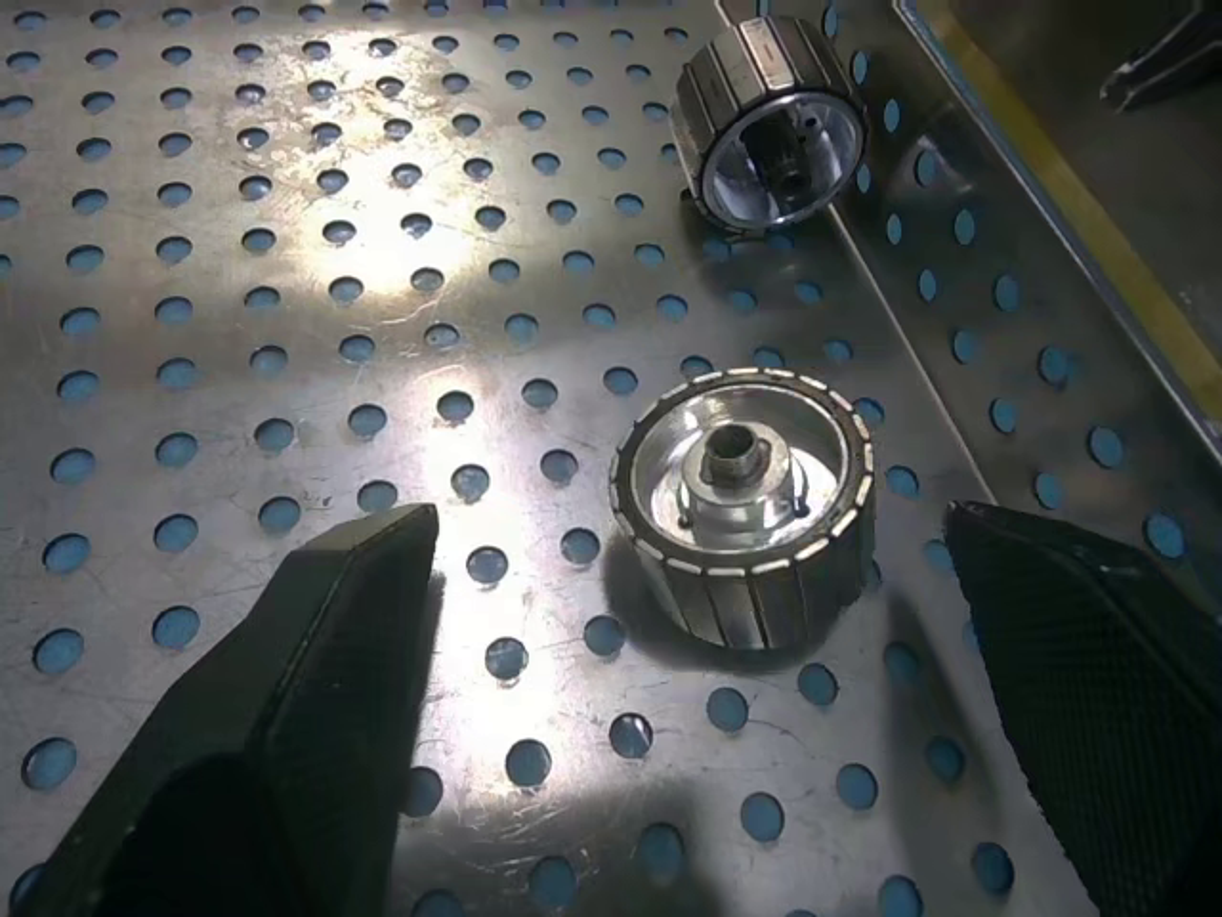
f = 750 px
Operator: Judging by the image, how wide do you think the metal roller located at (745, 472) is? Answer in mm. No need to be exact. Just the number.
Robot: 33
